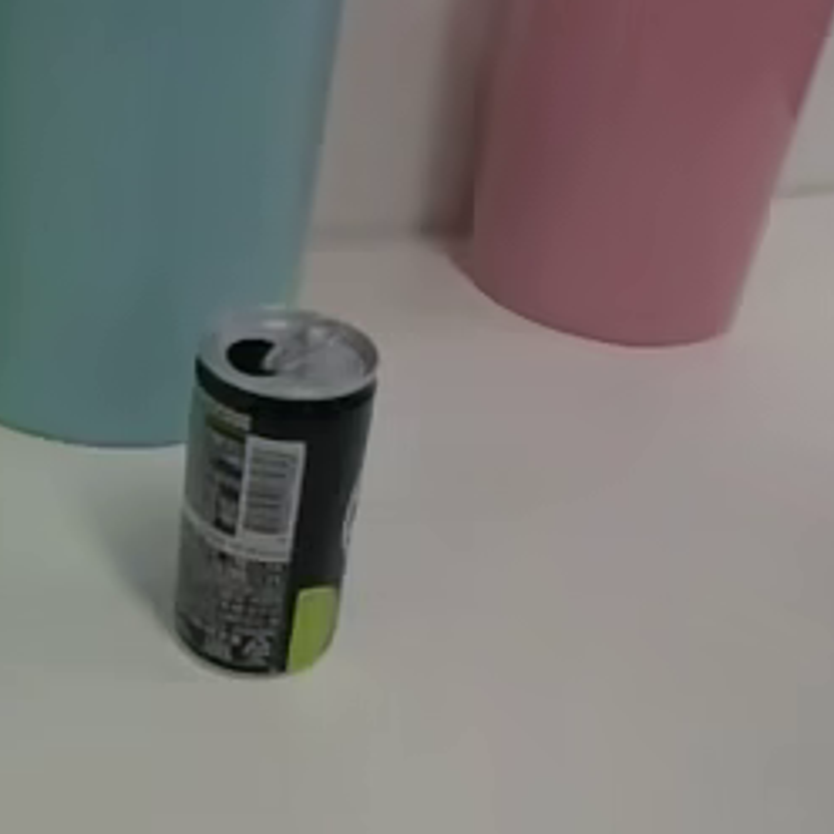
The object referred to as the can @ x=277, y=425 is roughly 11.2 centimeters long.
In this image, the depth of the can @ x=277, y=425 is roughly 36.3 centimeters.
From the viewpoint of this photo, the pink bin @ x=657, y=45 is 58.8 centimeters away.
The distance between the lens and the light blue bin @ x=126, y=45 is 42.7 centimeters.
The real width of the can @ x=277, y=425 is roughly 4.9 centimeters.
